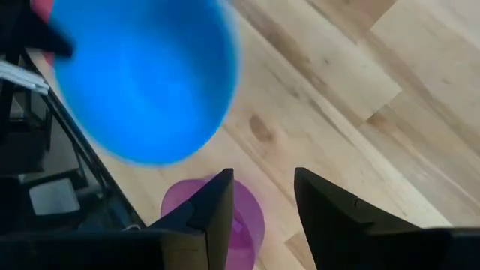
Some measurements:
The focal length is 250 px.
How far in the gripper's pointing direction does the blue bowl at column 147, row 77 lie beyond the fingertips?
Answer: 8.1 centimeters
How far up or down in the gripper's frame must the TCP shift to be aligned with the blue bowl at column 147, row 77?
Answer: up by 3.4 centimeters
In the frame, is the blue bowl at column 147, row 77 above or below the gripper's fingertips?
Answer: above
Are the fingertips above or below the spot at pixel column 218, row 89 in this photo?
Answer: below
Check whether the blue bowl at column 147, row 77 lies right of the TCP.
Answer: no
